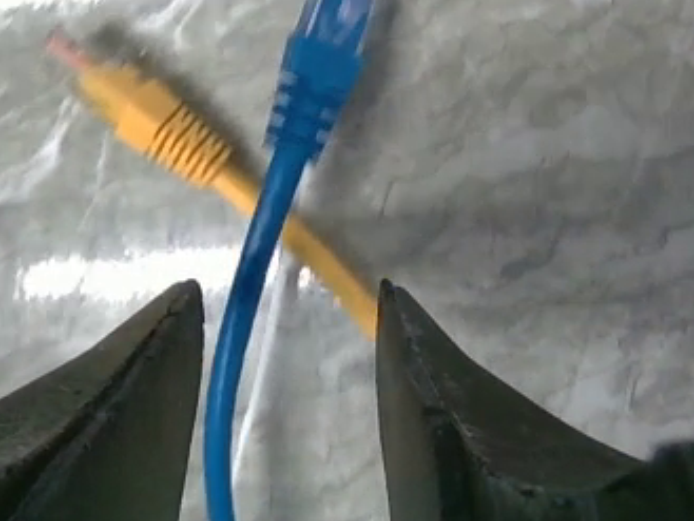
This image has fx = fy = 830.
How far away from the viewer does the yellow plug at pixel (142, 133) sit?
(a) 33 centimeters
(b) 17 centimeters
(b) 17 centimeters
What's the depth of the blue plug at pixel (338, 17) in this frame?
(a) 30 centimeters
(b) 119 centimeters
(c) 15 centimeters
(d) 60 centimeters
(c) 15 centimeters
Judging by depth only, is the spot at (55, 47) nearer to the viewer than the spot at (536, 462)?
(a) No
(b) Yes
(a) No
How far is the spot at (585, 188) from where the picture was taken?
(a) 16 centimeters
(b) 30 centimeters
(a) 16 centimeters
Q: distance between the spot at (585, 188) and the blue plug at pixel (338, 17)?
(a) 21 centimeters
(b) 11 centimeters
(c) 6 centimeters
(d) 39 centimeters
(c) 6 centimeters
Judge whether the spot at (530, 17) lies more than 7 centimeters away from the camera.
(a) Yes
(b) No
(a) Yes
Camera distance of the spot at (368, 416)?
(a) 19 centimeters
(b) 42 centimeters
(a) 19 centimeters
How far off is the spot at (216, 58) from whoever took this picture?
(a) 17 centimeters
(b) 33 centimeters
(c) 9 centimeters
(a) 17 centimeters
